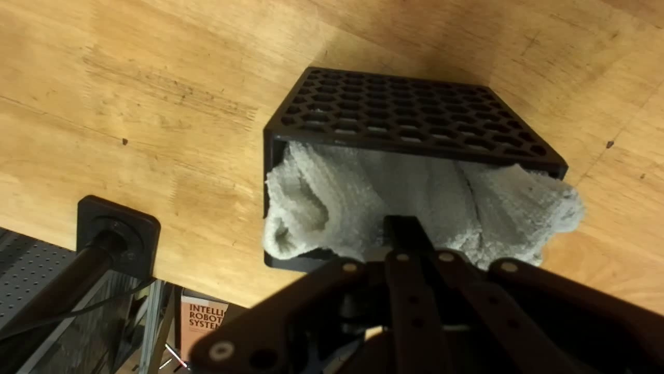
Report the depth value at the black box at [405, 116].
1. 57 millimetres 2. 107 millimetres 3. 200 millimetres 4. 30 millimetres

3

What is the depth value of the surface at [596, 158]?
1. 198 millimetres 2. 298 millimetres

2

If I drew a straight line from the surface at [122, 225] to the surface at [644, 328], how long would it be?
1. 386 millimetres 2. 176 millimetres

1

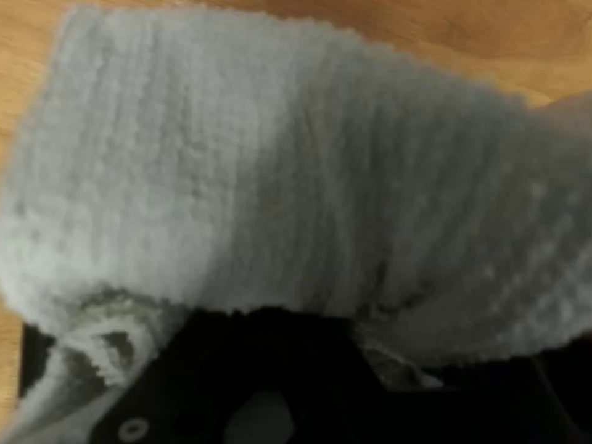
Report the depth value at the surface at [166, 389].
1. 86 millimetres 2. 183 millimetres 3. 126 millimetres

1

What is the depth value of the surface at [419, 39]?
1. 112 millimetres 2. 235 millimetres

2

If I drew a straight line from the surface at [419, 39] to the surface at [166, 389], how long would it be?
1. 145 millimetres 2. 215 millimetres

2

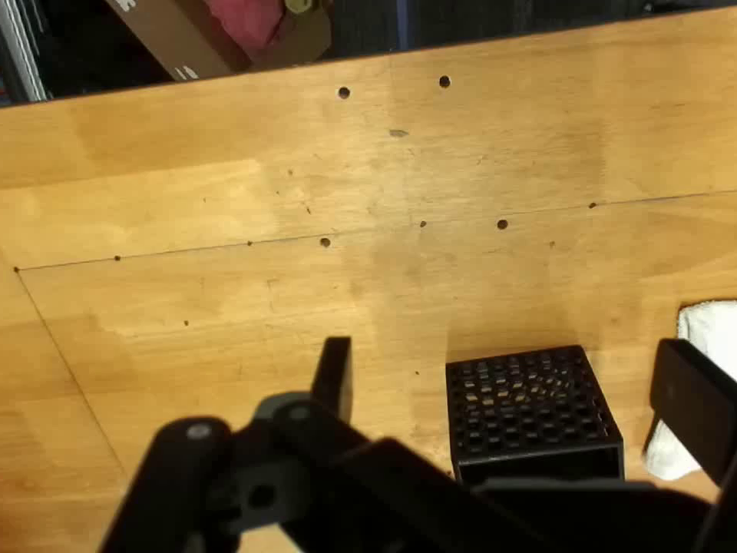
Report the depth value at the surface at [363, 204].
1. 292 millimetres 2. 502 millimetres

2

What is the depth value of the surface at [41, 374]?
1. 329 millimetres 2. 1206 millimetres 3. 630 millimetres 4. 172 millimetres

3

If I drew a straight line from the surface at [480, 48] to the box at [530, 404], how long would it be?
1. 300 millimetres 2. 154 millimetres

1

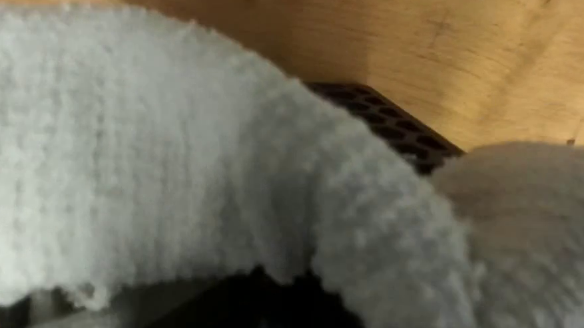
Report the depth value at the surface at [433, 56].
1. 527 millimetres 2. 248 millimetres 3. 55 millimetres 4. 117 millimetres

2

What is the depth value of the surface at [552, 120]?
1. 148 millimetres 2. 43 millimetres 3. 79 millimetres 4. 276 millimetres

4

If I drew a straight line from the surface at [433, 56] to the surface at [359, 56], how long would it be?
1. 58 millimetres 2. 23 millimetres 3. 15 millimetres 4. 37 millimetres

4

